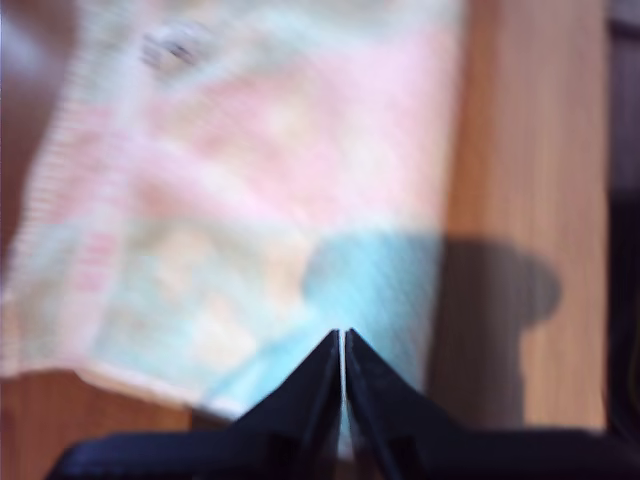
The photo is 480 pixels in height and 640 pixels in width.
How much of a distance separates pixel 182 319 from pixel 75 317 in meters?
0.069

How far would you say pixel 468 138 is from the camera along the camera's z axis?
178 millimetres

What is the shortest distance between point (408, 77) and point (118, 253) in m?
0.164

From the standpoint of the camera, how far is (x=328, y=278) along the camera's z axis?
18.3cm

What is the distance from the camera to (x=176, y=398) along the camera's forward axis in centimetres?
19.9

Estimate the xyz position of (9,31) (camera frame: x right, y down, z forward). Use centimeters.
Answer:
(-23.7, -16.0, 33.5)

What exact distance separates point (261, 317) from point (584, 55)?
0.525 ft

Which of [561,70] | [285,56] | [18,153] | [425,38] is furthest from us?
[18,153]

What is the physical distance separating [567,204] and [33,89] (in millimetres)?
327

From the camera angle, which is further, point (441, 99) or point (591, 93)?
point (441, 99)

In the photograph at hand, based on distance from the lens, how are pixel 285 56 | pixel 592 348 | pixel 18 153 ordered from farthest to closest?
pixel 18 153
pixel 285 56
pixel 592 348

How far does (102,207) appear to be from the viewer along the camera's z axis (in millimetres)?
245

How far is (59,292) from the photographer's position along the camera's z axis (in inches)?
9.48

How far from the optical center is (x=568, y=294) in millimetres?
152

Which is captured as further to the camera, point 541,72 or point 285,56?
point 285,56

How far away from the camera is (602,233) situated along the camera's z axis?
0.501 ft

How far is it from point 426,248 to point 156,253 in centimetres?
13.0

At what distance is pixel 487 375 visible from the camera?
15.6 centimetres

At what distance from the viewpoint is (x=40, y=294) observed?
0.810ft

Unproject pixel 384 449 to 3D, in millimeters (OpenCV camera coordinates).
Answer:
(10, 34, 76)

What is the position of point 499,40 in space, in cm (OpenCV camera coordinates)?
(6.9, -8.2, 18.3)

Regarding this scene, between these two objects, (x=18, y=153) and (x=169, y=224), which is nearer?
(x=169, y=224)

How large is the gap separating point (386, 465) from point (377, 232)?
0.372 feet
